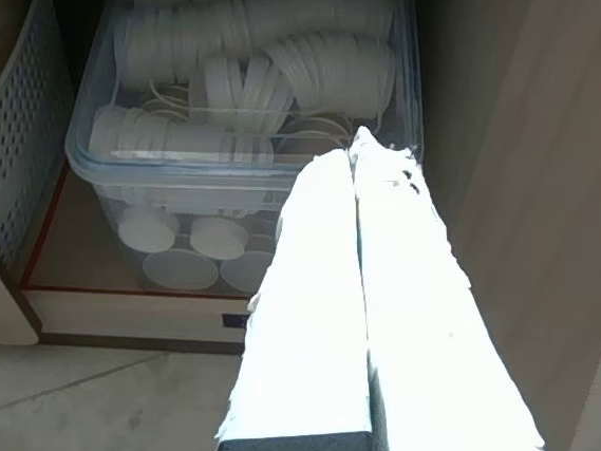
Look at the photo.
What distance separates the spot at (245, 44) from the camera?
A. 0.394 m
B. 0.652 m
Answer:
B. 0.652 m
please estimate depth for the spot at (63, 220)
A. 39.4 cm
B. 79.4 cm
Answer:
B. 79.4 cm
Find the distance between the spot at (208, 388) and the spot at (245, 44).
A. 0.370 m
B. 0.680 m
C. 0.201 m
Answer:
A. 0.370 m
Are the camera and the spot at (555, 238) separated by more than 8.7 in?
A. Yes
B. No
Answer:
A. Yes
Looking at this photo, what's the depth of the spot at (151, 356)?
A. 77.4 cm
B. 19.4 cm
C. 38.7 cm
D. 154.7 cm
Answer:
A. 77.4 cm
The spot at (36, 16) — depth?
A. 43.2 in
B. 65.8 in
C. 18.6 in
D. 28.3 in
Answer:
D. 28.3 in
